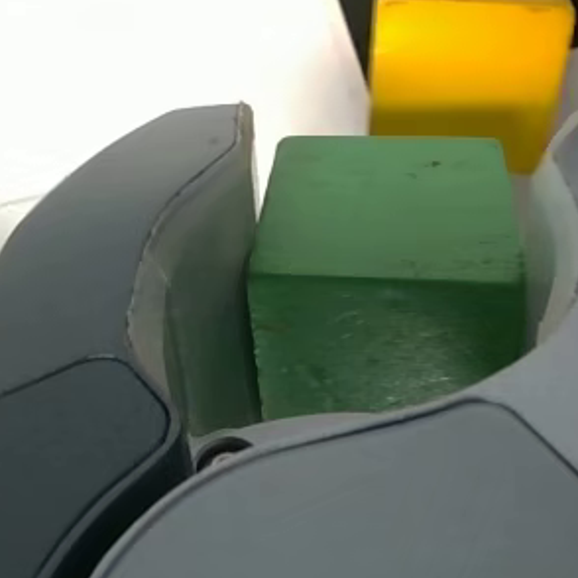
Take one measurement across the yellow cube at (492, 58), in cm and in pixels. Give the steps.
Physical size: about 4.0 cm
Endpoints: (373, 34), (562, 72)
Size in the image = sqrt((562 - 373)^2 + (72 - 34)^2) = 193 px
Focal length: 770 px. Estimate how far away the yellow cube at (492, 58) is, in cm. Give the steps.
Distance = focal length * physical size / size in the image = 770 * 4.0 / 193 = 16.0 cm
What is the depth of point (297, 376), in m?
0.115
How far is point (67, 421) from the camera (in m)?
0.070
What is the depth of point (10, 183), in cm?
30.5
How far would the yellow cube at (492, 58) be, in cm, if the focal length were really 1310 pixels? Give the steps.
Distance = focal length * physical size / size in the image = 1310 * 4.0 / 193 = 27.2 cm
